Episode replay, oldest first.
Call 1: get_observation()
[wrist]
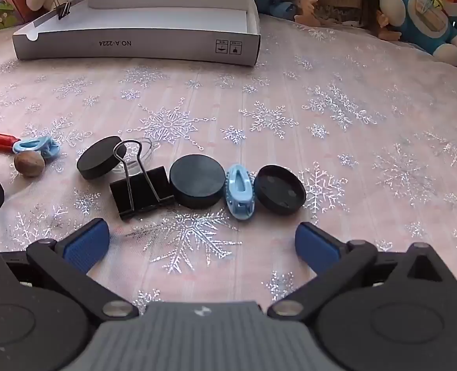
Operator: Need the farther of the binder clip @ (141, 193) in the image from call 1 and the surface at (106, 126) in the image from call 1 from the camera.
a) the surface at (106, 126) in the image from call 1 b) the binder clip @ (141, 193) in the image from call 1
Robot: a) the surface at (106, 126) in the image from call 1
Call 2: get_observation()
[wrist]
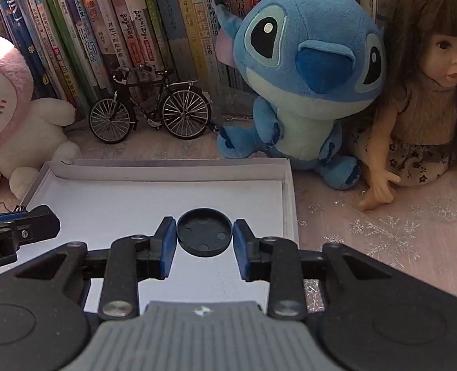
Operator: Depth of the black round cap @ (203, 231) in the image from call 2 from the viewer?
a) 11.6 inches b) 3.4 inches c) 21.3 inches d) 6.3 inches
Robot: d) 6.3 inches
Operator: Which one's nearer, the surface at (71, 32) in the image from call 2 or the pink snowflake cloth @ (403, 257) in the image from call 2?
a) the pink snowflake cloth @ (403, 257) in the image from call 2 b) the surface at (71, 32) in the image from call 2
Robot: a) the pink snowflake cloth @ (403, 257) in the image from call 2
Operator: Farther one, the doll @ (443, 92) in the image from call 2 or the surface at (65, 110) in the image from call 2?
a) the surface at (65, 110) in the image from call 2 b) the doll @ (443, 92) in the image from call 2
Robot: a) the surface at (65, 110) in the image from call 2
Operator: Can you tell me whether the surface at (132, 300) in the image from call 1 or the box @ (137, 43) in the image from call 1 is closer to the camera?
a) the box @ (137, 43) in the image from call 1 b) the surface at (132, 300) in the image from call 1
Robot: b) the surface at (132, 300) in the image from call 1
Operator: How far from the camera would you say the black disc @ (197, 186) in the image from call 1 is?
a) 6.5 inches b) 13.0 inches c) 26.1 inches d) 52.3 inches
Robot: a) 6.5 inches
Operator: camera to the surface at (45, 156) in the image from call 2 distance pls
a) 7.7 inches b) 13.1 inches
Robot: b) 13.1 inches
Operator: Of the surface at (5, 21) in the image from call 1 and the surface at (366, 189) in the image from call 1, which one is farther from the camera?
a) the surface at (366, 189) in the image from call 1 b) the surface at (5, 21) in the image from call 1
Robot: b) the surface at (5, 21) in the image from call 1
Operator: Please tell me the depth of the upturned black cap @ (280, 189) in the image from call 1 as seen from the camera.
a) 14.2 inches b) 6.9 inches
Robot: b) 6.9 inches
